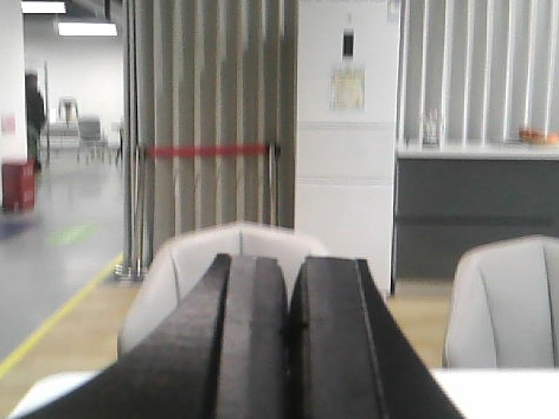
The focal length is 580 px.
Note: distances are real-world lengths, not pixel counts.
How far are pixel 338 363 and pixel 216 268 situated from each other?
1.35 inches

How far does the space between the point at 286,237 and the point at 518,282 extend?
489 mm

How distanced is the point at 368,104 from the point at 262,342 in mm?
3341

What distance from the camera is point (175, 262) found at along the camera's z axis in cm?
123.5

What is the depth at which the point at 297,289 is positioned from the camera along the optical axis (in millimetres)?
108

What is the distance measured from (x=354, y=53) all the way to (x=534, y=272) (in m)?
2.326

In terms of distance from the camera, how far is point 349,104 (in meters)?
3.334

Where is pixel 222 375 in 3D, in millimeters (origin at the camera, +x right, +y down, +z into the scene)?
(-8, 22, 81)

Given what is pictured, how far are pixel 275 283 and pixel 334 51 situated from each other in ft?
10.891

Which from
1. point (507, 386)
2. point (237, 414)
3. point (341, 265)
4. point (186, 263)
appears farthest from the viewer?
point (186, 263)

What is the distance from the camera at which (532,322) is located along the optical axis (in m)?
1.163

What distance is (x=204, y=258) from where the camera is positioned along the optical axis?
125.4cm

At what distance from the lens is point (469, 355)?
3.554 ft

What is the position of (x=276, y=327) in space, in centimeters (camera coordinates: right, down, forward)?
(0.0, 1.8, 9.3)

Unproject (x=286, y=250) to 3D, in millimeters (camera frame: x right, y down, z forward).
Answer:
(14, 89, 1275)

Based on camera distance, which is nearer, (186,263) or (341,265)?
(341,265)

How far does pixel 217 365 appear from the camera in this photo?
0.272ft

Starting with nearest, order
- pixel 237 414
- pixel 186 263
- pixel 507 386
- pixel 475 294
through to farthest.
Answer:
pixel 237 414, pixel 507 386, pixel 475 294, pixel 186 263

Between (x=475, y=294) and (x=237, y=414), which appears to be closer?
(x=237, y=414)

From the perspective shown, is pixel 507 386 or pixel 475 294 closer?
pixel 507 386

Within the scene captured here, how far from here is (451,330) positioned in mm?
1098

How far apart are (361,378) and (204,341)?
0.90 inches

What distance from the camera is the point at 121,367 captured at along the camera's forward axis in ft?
0.258
